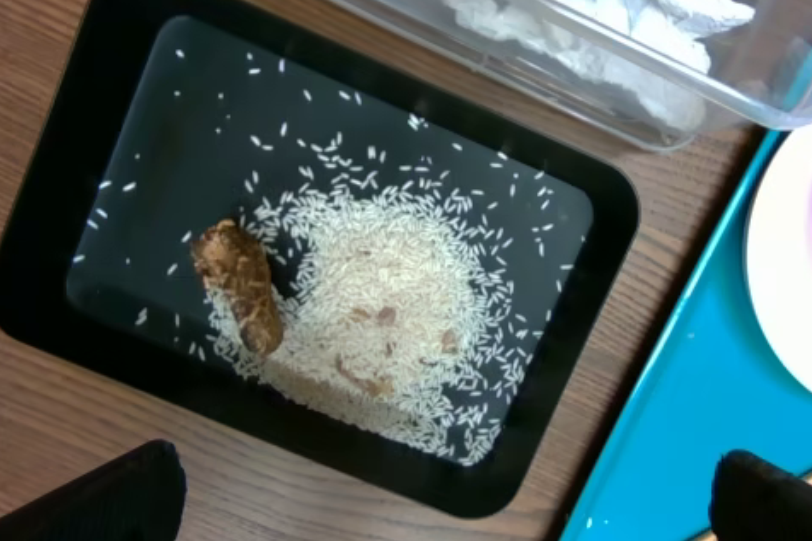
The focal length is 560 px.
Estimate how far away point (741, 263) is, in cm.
30.1
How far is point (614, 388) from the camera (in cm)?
30.9
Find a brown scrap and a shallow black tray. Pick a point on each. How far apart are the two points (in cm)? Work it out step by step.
Brown scrap: pixel (227, 251), depth ≈ 26.9 cm
Shallow black tray: pixel (45, 311), depth ≈ 27.9 cm
Gap across the image ≈ 10.2 cm
Depth gap = 27.9 − 26.9 = 1.0 cm
Total distance = √(gap across the image² + depth gap²) = √(10.2² + 1.0²) = 10.2 cm
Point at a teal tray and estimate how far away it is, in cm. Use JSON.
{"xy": [719, 401], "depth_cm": 30.9}
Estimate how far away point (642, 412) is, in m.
0.308
